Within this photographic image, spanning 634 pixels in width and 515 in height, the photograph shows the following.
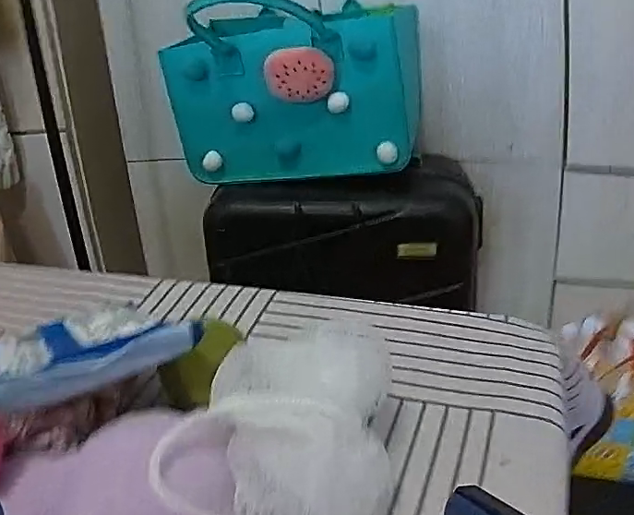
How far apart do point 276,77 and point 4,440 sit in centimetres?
66.1

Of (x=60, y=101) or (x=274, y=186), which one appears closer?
(x=274, y=186)

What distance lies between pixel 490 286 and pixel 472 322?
775mm

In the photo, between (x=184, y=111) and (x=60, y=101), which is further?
(x=60, y=101)

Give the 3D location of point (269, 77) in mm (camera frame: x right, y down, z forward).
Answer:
(-52, -216, 804)

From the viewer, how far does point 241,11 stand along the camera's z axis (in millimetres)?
958

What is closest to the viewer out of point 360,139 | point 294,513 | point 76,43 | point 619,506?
point 294,513

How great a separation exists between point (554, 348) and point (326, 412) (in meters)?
0.16

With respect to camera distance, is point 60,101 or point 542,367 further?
point 60,101

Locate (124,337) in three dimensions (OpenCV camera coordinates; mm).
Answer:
(-70, 29, 243)

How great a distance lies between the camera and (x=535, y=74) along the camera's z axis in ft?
3.06

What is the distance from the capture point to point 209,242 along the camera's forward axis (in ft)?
2.92

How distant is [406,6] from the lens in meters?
0.88

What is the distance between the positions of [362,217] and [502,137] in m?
0.29

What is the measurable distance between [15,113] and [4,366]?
114.8 centimetres

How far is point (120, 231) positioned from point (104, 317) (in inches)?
44.67

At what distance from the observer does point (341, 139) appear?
852 mm

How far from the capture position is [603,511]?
40.23 inches

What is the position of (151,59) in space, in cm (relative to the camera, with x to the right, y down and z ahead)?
(-25.0, -31.5, 103.1)

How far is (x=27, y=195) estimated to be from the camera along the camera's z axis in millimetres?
1324

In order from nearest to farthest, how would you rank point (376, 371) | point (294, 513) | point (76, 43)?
point (294, 513) < point (376, 371) < point (76, 43)

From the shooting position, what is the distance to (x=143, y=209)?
115.1 centimetres

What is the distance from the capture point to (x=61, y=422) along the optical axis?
0.24 metres
